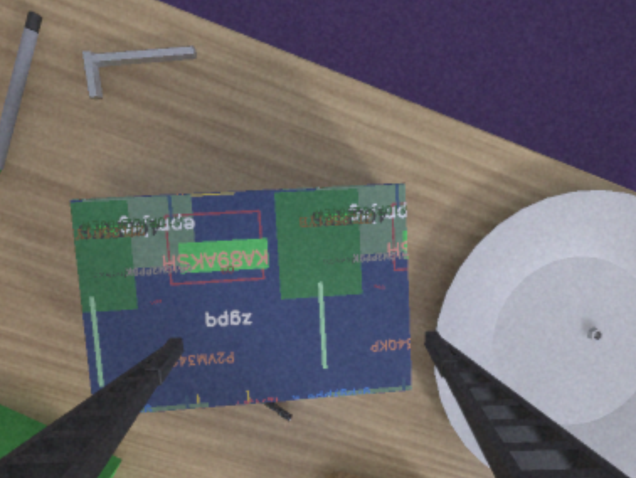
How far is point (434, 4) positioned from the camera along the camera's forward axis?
1044 millimetres

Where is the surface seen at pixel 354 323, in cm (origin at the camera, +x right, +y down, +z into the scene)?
(2.3, 5.4, 24.9)

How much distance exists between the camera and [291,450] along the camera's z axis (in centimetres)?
31.5

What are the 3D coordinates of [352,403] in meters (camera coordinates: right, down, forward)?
(0.028, 0.132, 0.315)

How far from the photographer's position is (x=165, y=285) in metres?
0.240

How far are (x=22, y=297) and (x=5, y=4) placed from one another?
20.3 centimetres

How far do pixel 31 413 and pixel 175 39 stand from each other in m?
0.295

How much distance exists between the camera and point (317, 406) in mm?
313

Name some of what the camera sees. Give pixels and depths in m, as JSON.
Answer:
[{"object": "plate", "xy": [611, 290], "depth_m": 0.316}, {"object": "hex key", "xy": [128, 58], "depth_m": 0.279}, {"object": "nut", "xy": [598, 337], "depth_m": 0.316}, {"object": "box", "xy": [248, 292], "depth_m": 0.243}, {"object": "pen", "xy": [14, 95], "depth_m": 0.277}]

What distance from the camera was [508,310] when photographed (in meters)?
0.313

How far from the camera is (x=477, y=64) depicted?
1.061 metres

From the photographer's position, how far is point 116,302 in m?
0.239

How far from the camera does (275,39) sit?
102.8cm

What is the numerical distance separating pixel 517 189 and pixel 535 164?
24mm
